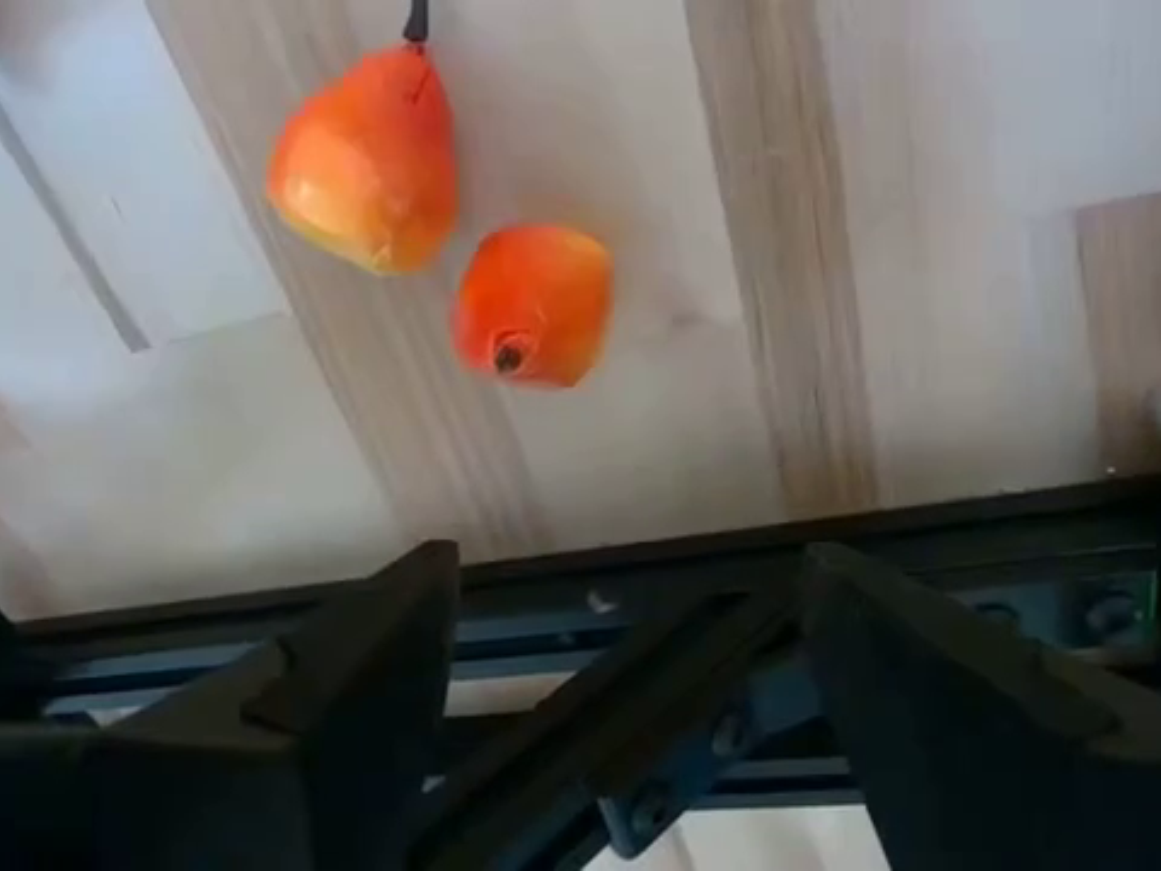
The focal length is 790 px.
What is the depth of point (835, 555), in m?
0.10
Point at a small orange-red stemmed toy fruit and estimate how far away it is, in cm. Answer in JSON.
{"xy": [359, 177], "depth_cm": 11.9}
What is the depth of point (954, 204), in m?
0.13
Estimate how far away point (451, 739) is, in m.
0.21
